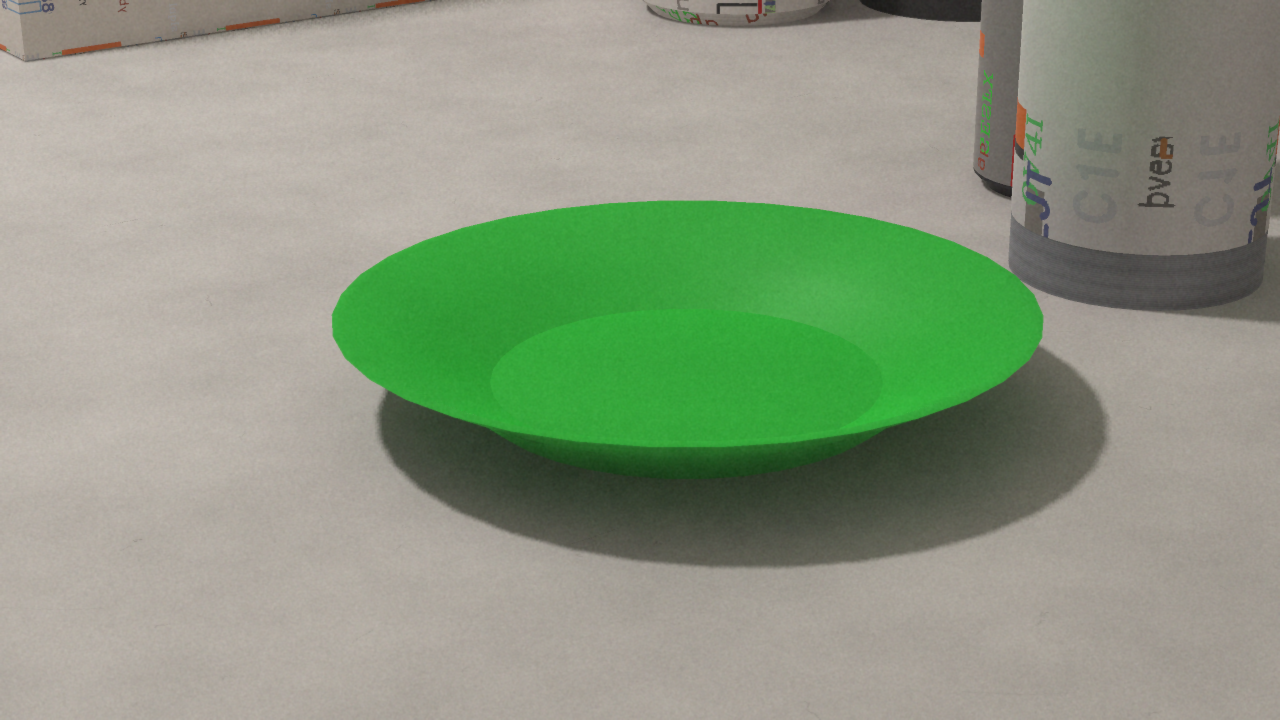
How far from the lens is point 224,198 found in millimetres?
635

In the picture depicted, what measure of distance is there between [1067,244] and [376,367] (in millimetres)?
193

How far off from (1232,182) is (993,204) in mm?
104

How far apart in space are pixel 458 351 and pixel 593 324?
0.138 ft

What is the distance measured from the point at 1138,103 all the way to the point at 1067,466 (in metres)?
0.116

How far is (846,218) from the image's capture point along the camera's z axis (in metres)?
0.542

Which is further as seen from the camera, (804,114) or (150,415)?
(804,114)

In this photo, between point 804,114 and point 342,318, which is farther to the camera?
point 804,114

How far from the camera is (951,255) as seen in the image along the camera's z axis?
51.6cm

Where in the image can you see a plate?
(687, 332)

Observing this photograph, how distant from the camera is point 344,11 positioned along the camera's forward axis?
87.6 centimetres

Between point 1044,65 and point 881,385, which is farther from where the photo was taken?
point 1044,65

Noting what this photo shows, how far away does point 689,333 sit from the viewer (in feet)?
1.687

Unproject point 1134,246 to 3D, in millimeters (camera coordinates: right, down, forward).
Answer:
(125, -29, 533)

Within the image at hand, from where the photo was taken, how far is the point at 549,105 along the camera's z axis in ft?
2.413

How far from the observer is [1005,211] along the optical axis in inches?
24.31

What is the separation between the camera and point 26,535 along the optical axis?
0.422 m

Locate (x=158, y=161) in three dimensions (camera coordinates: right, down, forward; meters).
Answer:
(-0.154, -0.064, 0.673)
